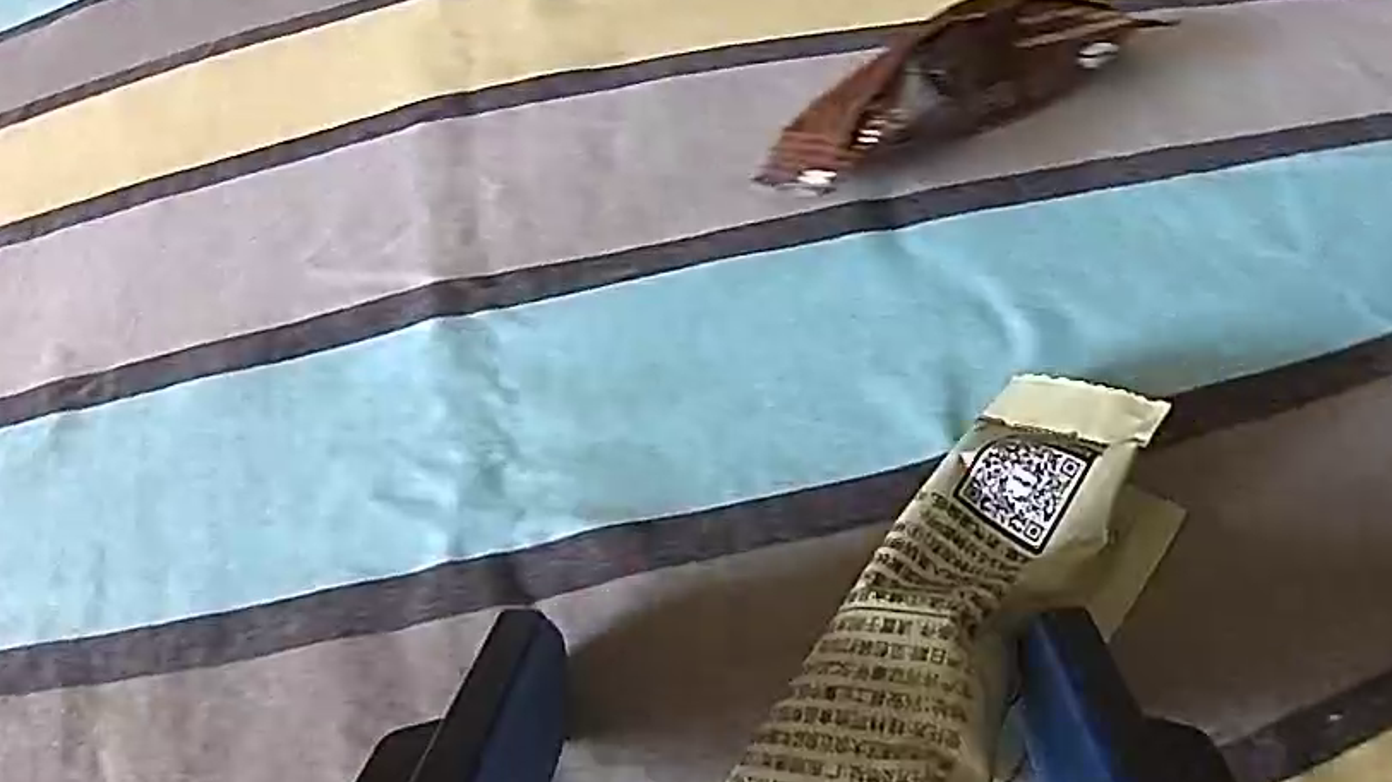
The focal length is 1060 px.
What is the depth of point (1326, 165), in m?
0.184
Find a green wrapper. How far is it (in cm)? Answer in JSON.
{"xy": [924, 669], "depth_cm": 10.8}
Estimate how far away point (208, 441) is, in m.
0.145
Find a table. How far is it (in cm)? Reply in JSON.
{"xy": [122, 460], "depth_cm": 14.3}
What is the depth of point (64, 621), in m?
0.124
